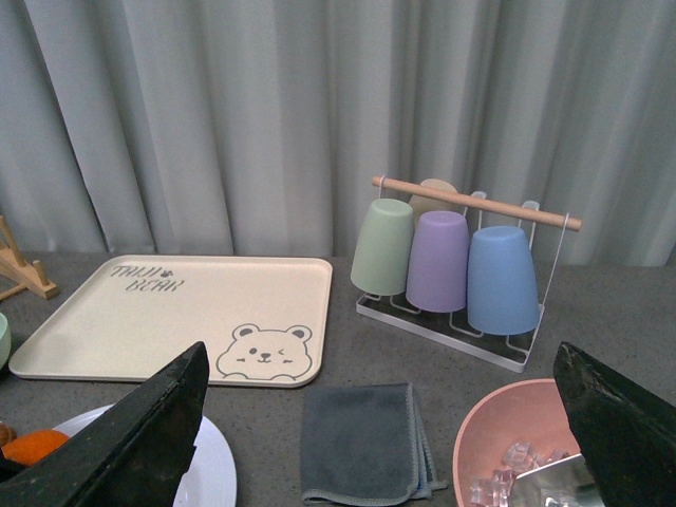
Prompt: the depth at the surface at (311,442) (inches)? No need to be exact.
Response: 16 in

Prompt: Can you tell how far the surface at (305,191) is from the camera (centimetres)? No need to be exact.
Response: 68 cm

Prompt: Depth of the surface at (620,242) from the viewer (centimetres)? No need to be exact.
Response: 72 cm

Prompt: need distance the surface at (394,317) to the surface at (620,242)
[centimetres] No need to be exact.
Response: 44 cm

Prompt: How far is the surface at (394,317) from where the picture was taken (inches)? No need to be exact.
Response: 23 in

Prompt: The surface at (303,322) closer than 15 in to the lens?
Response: no

